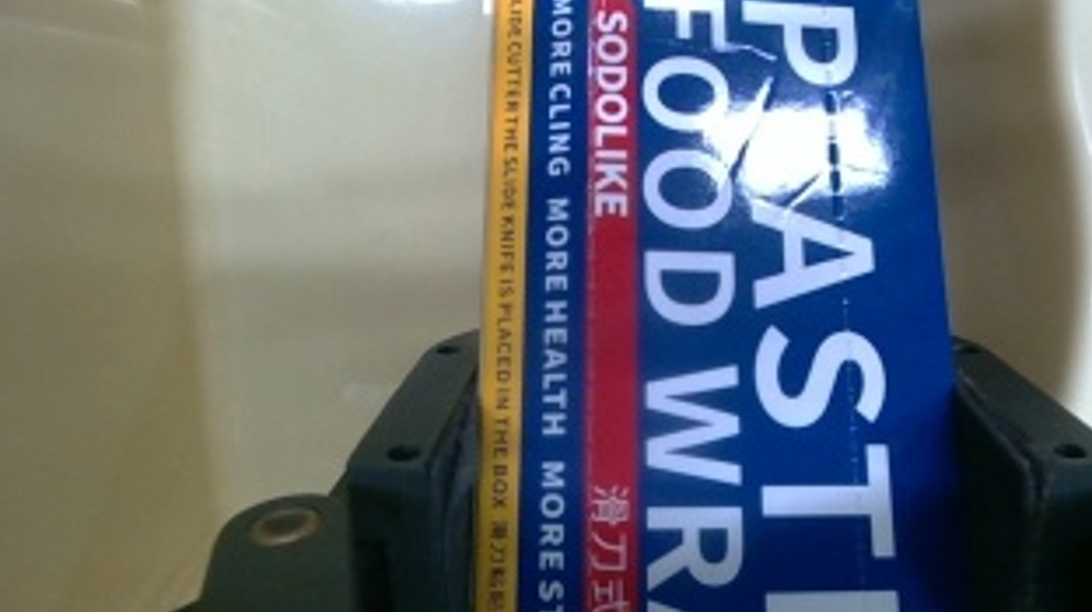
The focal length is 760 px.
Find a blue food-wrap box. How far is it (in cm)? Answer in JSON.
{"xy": [719, 536], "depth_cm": 7.9}
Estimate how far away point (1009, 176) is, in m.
0.097
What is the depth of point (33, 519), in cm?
14.0
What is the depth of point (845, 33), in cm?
8.9
